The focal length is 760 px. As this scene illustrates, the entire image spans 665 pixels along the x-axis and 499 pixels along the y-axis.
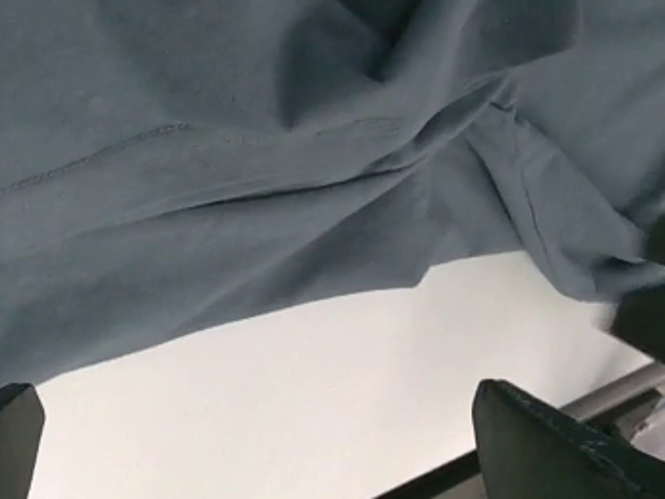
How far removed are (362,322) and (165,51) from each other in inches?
6.86

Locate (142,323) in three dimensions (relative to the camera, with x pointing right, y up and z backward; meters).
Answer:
(-0.058, -0.022, -0.224)

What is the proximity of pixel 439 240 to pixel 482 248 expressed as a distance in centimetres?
4.7

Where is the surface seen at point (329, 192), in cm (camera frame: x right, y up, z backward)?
(-0.2, 1.9, -24.6)

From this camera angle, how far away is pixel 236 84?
19.5cm

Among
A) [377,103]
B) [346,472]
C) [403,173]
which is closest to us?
[377,103]

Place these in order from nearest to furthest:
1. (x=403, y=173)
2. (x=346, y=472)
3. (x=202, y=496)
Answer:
(x=403, y=173) < (x=202, y=496) < (x=346, y=472)

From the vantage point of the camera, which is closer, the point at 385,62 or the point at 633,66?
the point at 385,62

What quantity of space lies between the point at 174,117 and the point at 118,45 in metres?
0.027

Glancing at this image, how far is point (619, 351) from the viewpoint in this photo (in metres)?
0.592

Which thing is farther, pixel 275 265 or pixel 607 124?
pixel 607 124

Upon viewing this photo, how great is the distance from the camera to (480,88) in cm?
25.9

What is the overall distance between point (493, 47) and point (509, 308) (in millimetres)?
205

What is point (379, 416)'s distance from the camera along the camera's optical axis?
1.287ft

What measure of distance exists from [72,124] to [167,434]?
0.490 feet

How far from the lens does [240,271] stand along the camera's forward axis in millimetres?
243

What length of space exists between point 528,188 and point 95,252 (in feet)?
0.618

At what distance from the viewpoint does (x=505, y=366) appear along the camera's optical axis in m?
0.461

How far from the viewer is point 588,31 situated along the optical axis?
0.303 meters

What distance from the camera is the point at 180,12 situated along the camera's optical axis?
0.574ft

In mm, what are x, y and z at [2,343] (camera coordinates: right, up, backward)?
(-88, -24, -193)

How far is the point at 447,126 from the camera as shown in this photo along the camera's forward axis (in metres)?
0.254

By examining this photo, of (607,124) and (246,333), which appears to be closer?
(246,333)
